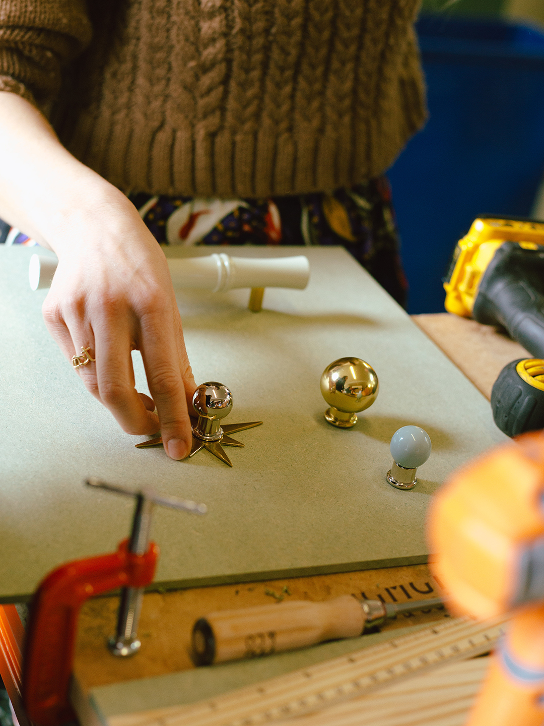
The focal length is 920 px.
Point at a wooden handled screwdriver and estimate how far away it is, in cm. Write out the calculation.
Location: (288, 625)
Edge pixels: (192, 643), (440, 601)
Apparent size = √((440 - 192)² + (643 - 601)²) = 252 px
True size ≈ 13.2 cm
Distance from the camera = focal length × true size / apparent size = 920 × 13.2 / 252 = 48.2 cm
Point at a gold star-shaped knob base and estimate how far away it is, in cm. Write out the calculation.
Location: (209, 444)
Edge pixels: (137, 447), (262, 422)
Apparent size = √((262 - 137)² + (447 - 422)²) = 127 px
True size ≈ 8.5 cm
Distance from the camera = focal length × true size / apparent size = 920 × 8.5 / 127 = 61.6 cm
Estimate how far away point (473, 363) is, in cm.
79.8
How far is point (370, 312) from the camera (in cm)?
83.2
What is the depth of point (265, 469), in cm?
60.0
